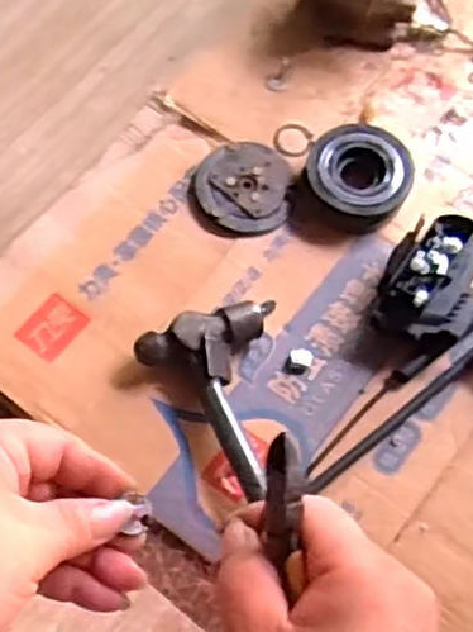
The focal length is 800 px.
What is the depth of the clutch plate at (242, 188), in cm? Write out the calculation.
Opposite edges: (189, 188), (291, 188)
Physical size ≈ 10.4 cm
Size in pixels = 291 − 189 = 102 px
Depth = focal length × physical size ÷ size in pixels = 800 × 10.4 ÷ 102 = 81.6 cm
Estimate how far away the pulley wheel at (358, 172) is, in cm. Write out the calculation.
Opposite edges: (302, 178), (414, 178)
Physical size ≈ 11.2 cm
Size in pixels = 414 − 302 = 112 px
Depth = focal length × physical size ÷ size in pixels = 800 × 11.2 ÷ 112 = 80.0 cm
